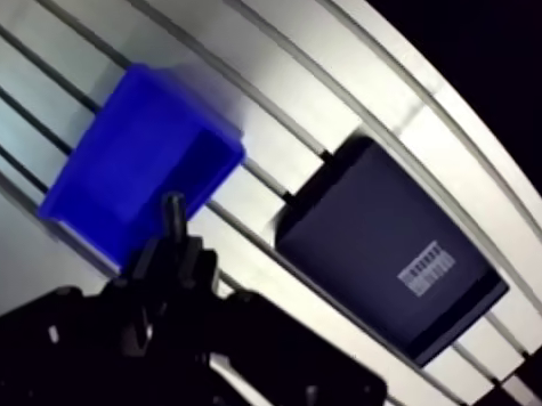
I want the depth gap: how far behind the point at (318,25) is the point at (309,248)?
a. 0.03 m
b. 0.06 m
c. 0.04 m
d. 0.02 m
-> b
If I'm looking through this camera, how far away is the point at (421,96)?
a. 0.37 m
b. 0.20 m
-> a
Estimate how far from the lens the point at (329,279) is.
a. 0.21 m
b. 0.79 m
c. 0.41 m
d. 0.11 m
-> c
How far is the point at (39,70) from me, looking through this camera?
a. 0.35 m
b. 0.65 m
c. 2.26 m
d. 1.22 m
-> a
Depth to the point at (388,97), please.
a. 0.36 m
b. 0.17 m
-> a
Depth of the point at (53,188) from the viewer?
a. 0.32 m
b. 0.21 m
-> a
